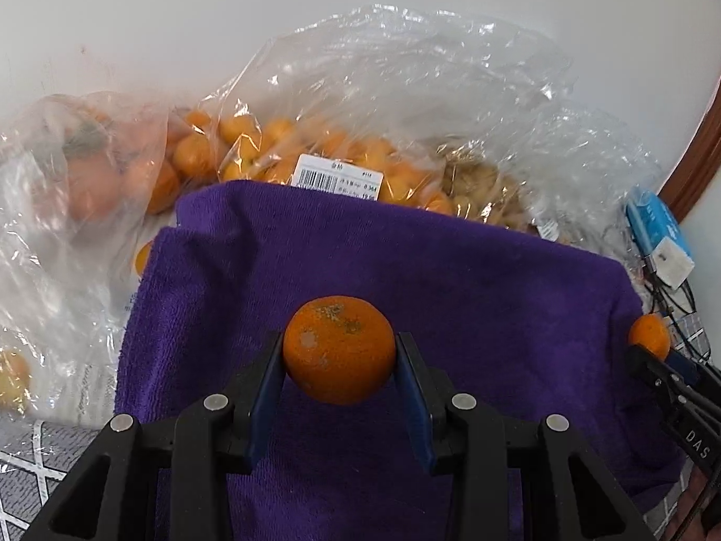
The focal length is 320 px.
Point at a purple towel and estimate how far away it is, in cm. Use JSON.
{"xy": [397, 293], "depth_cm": 18.7}
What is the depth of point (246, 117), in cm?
19.8
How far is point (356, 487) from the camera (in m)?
0.118
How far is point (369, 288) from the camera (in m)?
0.186
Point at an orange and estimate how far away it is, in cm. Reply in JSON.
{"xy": [339, 356], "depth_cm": 9.9}
